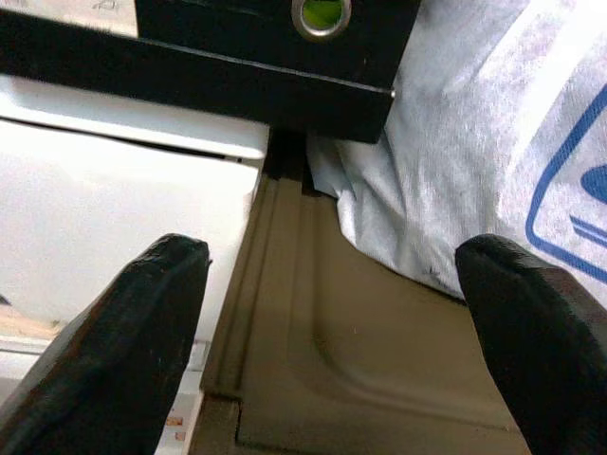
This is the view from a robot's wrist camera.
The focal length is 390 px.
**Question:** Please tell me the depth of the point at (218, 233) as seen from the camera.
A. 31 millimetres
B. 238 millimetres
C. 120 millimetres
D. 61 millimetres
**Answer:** B. 238 millimetres

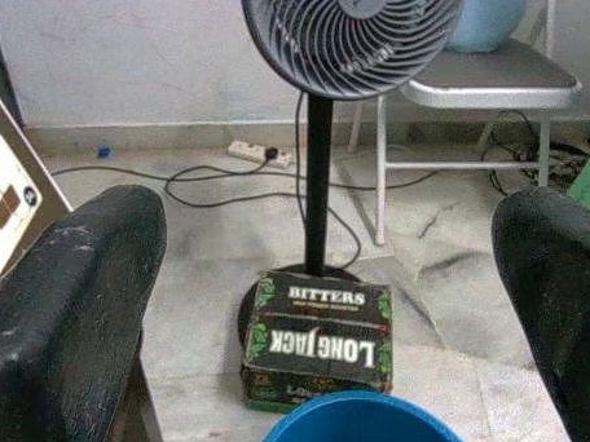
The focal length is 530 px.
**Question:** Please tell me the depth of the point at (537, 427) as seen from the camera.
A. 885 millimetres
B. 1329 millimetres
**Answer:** A. 885 millimetres

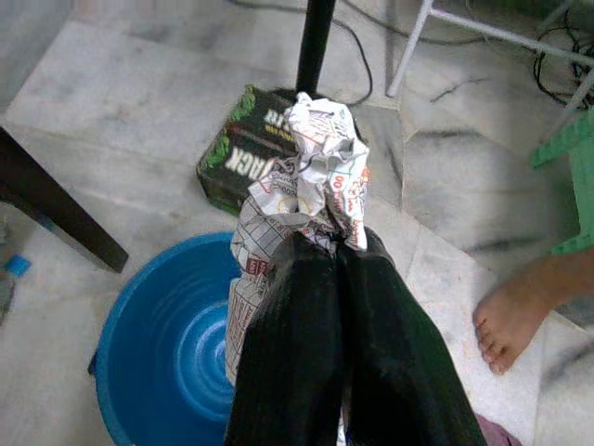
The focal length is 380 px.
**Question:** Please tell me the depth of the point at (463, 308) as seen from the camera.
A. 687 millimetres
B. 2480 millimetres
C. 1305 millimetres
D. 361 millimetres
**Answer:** A. 687 millimetres

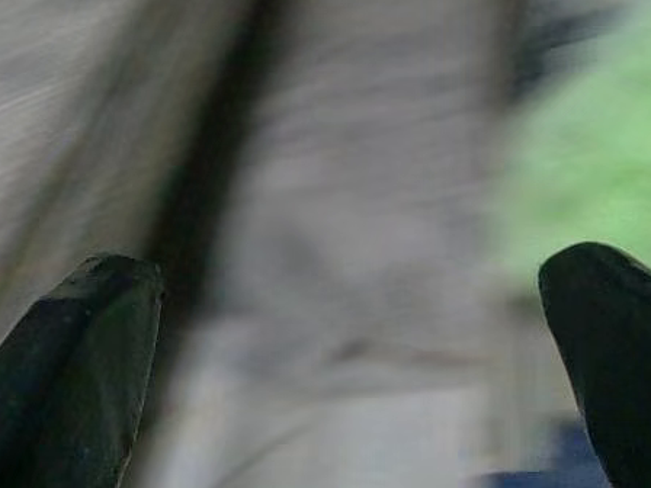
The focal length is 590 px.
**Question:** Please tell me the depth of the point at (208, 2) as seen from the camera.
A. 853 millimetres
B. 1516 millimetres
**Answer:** A. 853 millimetres

